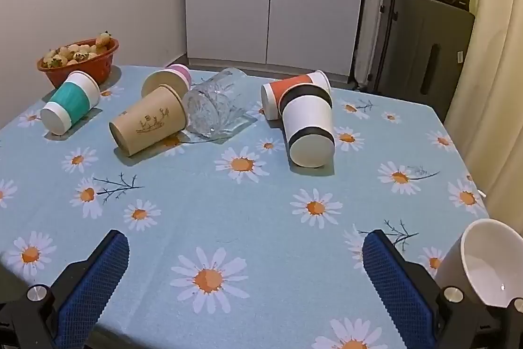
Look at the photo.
Operator: If this picture were rotated 180 degrees, would the black-banded white cup @ (305, 108) end up to the right or left of the brown paper cup @ (156, 116)? Answer in JSON.
Robot: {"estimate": "left"}
Operator: If you stood where the camera is, facing the same way, which way, right or left, would you turn your head to look straight at the teal-banded cup @ (77, 95)? Answer in JSON.
Robot: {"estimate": "left"}
Operator: If this image were projected onto a thin translucent screen, which side of the brown paper cup @ (156, 116) would the black-banded white cup @ (305, 108) seem to be on, left or right, to someone standing behind the screen? Answer in JSON.
Robot: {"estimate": "left"}
